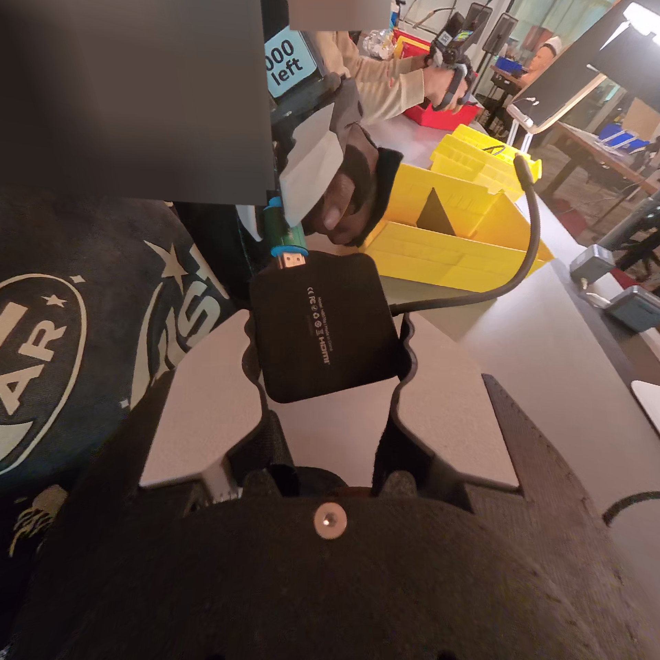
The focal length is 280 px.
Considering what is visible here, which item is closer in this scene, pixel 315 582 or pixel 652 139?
pixel 315 582

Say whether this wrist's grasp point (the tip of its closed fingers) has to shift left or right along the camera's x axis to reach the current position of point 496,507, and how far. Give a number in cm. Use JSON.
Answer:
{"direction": "right", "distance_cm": 3.4}

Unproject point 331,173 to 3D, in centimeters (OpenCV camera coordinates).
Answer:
(0.1, -8.1, 14.4)

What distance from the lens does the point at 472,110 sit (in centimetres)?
121.5

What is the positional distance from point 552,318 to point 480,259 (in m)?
0.219

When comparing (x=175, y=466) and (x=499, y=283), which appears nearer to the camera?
(x=175, y=466)

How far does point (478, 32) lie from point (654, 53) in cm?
47.1

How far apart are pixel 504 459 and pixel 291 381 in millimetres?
79

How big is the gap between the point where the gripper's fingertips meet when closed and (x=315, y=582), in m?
0.112

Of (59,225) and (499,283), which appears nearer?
(59,225)

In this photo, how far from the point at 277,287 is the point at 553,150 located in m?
5.495

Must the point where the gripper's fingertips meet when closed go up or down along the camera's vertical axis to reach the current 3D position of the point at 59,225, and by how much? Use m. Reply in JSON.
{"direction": "up", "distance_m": 0.064}

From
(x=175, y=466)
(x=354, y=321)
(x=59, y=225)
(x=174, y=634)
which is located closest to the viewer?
(x=174, y=634)

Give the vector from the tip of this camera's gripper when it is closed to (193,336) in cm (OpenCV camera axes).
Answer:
(-14.3, 1.5, 14.6)

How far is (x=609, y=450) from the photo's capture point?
360 mm

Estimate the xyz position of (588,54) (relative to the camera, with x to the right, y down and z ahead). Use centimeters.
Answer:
(79.3, -84.5, 84.9)

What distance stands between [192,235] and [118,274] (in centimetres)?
11.1

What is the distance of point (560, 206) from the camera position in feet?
8.494

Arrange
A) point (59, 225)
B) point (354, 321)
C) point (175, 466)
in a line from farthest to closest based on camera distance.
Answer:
1. point (59, 225)
2. point (354, 321)
3. point (175, 466)

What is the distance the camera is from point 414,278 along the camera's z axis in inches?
18.46

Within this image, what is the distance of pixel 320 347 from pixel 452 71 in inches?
40.13

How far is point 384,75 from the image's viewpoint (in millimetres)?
826

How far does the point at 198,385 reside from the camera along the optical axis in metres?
0.083

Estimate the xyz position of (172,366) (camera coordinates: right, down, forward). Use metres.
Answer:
(-0.152, 0.036, 0.267)

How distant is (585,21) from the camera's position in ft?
12.694

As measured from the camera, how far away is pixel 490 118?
3930 millimetres

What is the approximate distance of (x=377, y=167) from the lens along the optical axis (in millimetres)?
216
